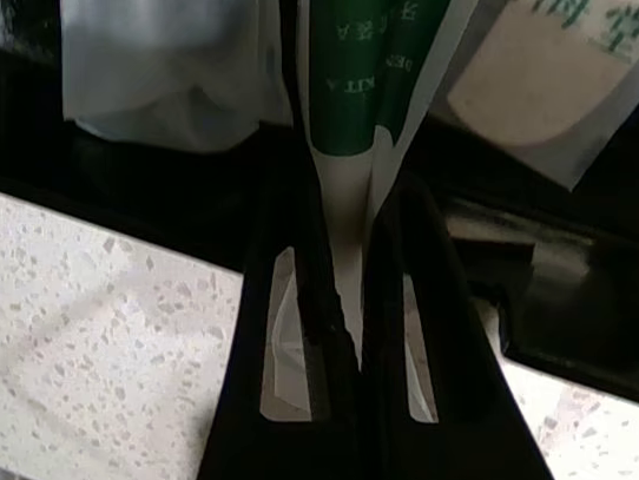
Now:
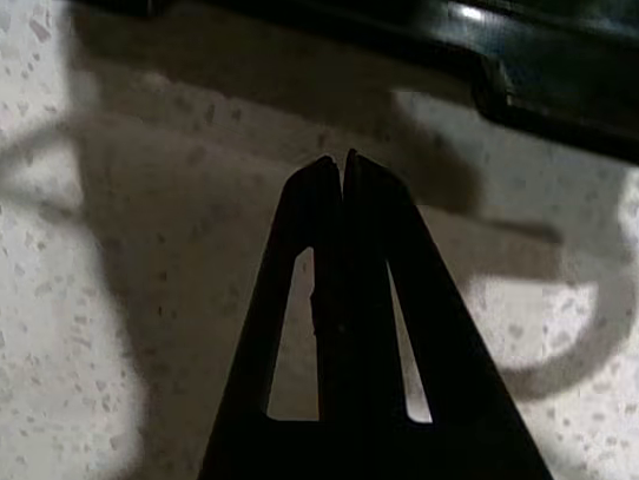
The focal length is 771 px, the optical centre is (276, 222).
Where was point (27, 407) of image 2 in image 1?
[141, 444]
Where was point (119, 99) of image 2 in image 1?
hidden
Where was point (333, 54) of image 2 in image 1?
hidden
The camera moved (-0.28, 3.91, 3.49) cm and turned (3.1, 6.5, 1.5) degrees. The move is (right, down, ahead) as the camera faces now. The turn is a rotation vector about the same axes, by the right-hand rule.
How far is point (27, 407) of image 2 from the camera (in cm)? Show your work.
In image 1: (141, 444)
Lens distortion: small
With the camera's turn undone = (141, 444) rotated by (-3.1, -6.5, -1.5) degrees = (52, 501)
Disparity in y = 501 - 407 = 94 px
Pixels from centre = 501 - 222 = 279 px
Depth = (focal length × move down - pixels from centre × move ahead) / disparity = (771 × 3.91 - 279 × 3.49) / 94 = (3014.61 - 973.71) / 94 = 2040.9 / 94 = 21.7 cm
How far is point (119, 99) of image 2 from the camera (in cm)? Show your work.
In image 1: hidden, so can't triangulate
Estimated depth ≈ 16.4 cm
